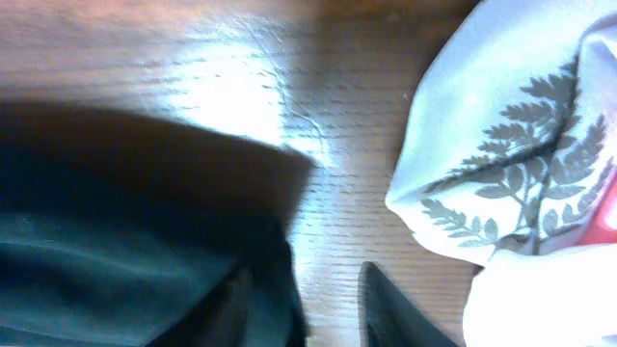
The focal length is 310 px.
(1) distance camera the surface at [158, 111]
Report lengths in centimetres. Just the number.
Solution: 10.8
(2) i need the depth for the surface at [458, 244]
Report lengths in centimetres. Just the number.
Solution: 10.9
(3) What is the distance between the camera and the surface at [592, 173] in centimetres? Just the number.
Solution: 9.0
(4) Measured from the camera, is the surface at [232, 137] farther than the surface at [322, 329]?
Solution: No.
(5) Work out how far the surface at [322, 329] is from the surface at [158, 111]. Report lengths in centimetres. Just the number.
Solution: 15.2
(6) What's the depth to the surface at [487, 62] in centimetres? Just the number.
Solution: 8.5
